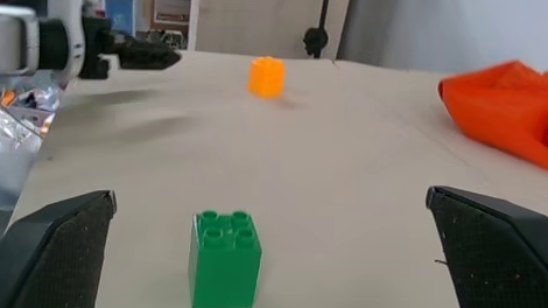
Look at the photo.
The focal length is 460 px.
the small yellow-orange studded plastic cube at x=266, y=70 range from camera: 55.3 centimetres
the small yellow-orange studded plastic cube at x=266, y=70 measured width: 4.2 centimetres
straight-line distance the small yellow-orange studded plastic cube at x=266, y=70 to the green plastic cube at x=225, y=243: 36.4 centimetres
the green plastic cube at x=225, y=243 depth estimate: 22.4 centimetres
